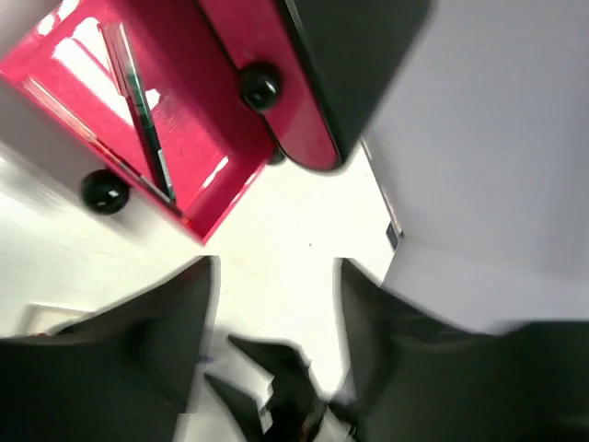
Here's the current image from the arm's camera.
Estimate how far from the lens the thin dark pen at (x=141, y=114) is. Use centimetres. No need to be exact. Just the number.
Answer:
25
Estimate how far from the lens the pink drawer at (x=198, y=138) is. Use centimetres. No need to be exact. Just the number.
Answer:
30
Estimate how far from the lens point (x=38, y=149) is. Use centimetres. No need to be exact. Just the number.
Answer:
27
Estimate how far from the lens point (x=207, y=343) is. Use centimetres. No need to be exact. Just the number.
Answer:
46
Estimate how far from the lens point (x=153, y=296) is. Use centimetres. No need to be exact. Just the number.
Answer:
10
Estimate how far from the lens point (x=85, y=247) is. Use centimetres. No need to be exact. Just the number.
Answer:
31
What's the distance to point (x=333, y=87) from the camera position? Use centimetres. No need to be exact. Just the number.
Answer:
23
